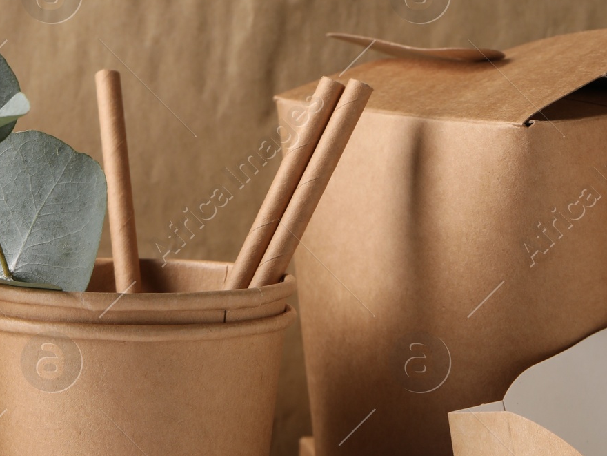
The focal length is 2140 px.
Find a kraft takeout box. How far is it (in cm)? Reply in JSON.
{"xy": [490, 236], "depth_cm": 52.2}
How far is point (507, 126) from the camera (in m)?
0.514
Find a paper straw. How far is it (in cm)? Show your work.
Pixel: (118, 179)
Edges: (106, 68), (130, 291)
Size in pixels = √((130 − 106)² + (291 − 68)²) = 224 px
Real size ≈ 5.6 cm
Distance = focal length × real size / size in pixels = 2140 × 5.6 / 224 = 53.5 cm
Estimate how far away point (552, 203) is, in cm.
51.9
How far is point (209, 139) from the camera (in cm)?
60.4
